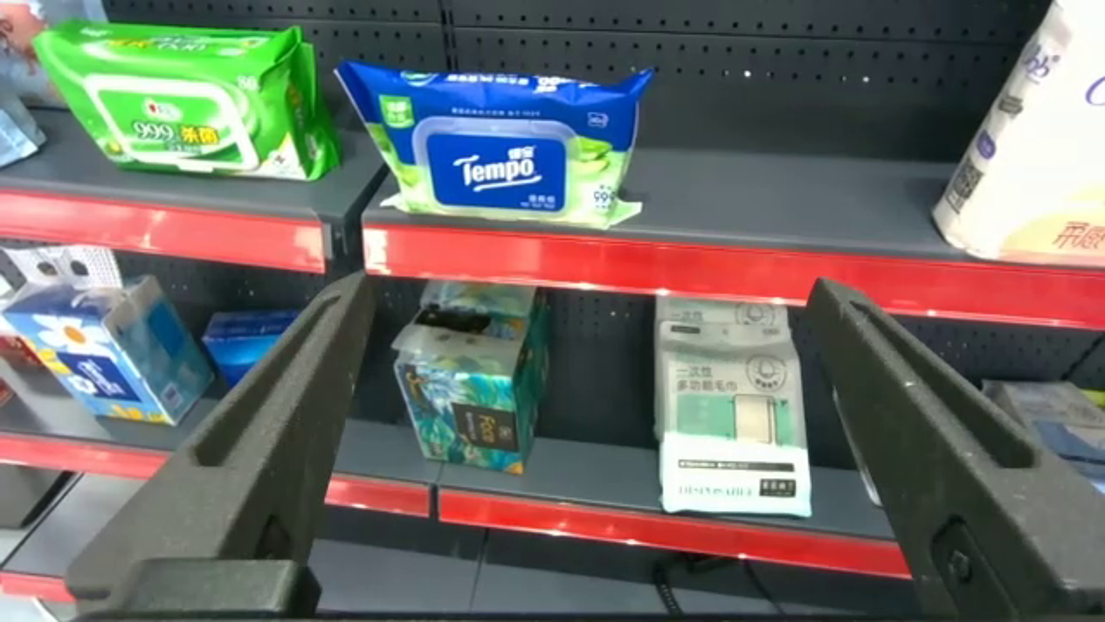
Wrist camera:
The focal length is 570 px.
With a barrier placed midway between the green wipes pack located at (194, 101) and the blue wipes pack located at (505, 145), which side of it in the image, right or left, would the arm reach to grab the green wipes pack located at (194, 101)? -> Left
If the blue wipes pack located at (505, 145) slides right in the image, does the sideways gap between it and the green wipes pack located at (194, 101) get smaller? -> No
